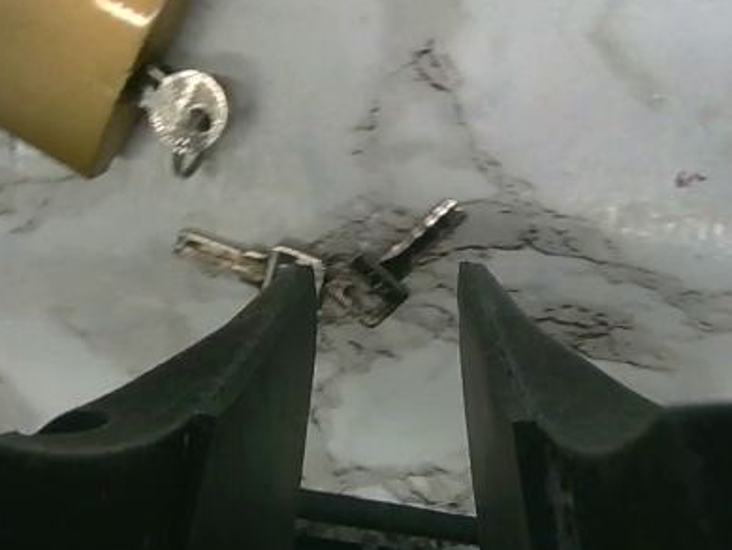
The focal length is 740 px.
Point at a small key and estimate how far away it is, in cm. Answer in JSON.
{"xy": [367, 287], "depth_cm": 19.2}
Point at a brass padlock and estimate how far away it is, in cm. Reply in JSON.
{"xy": [63, 12], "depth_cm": 16.1}
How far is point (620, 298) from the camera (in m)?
0.193
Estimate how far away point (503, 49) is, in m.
0.179
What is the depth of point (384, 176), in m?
0.187
